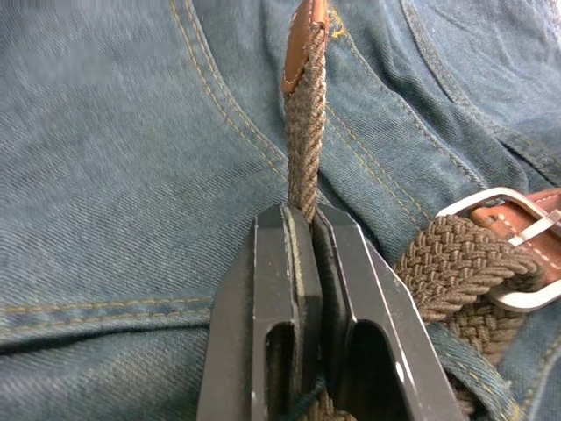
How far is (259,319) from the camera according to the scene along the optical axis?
0.056 meters

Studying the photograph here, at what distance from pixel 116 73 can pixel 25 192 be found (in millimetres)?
55

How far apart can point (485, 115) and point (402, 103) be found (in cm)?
6.3

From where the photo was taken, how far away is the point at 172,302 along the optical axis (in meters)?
0.087

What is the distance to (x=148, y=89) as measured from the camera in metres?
0.127

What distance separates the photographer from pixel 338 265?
6.5 centimetres

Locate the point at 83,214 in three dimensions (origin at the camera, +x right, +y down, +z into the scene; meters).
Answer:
(-0.055, 0.001, 0.096)

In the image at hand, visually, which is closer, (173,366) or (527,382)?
(173,366)

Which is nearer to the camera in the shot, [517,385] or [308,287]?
[308,287]

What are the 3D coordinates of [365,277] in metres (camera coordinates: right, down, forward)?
(0.016, 0.013, 0.064)

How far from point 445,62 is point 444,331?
18.4 centimetres

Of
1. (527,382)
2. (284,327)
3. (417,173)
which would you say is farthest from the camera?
(417,173)

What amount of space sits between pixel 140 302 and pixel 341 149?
90mm

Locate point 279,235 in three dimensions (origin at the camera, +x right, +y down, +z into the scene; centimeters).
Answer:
(0.0, 0.5, 7.1)

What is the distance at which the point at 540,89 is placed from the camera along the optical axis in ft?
0.789

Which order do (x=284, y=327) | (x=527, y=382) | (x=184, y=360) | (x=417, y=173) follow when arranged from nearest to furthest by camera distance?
(x=284, y=327), (x=184, y=360), (x=527, y=382), (x=417, y=173)

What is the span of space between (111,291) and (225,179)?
5.0 cm

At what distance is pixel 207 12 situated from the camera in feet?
0.475

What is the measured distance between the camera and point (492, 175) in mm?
152

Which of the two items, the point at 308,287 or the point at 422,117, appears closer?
the point at 308,287

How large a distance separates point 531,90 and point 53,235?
0.291 metres

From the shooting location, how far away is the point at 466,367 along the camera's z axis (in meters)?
0.086

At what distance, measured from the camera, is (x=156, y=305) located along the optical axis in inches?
3.37
